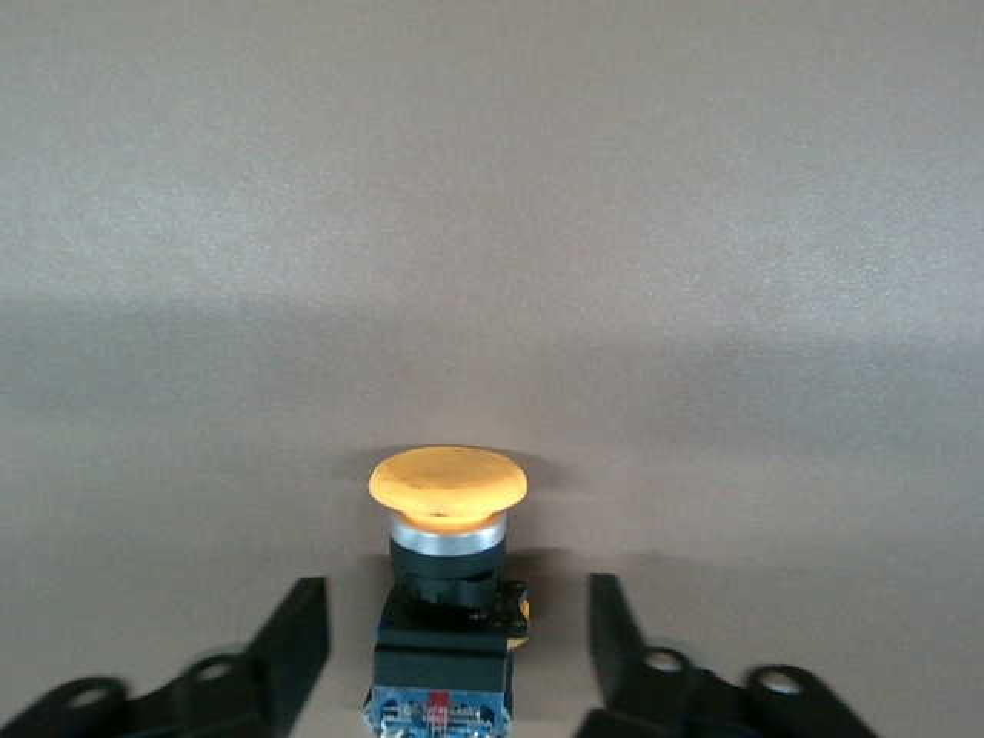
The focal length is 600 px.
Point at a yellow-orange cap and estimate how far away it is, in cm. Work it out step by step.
Position in the image: (446, 488)
Edge pixels: (369, 488), (526, 488)
Apparent size = 526 - 369 = 157 px
Physical size ≈ 3.9 cm
Distance from the camera = focal length * physical size / apparent size = 600 * 3.9 / 157 = 14.9 cm
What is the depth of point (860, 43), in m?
0.151
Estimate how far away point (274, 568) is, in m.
0.170
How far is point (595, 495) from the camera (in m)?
0.166
